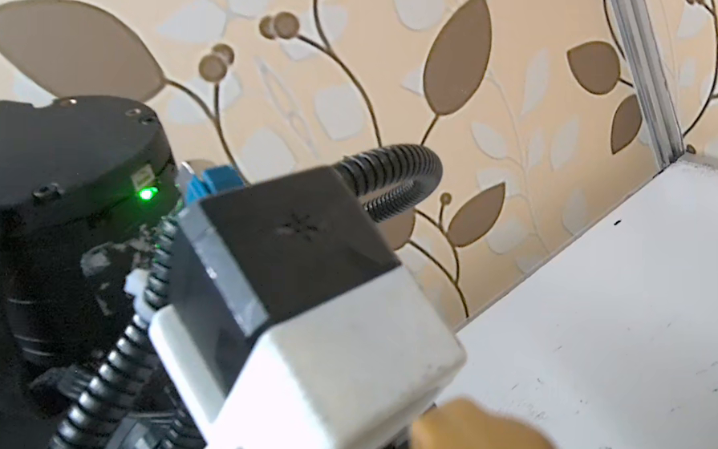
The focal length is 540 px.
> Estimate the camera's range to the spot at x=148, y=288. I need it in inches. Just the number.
4.7
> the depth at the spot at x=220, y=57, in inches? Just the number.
26.2
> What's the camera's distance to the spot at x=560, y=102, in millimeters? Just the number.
767
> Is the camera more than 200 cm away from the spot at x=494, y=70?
no
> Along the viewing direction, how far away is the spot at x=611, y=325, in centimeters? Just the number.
56.4
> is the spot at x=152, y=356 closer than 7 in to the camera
yes
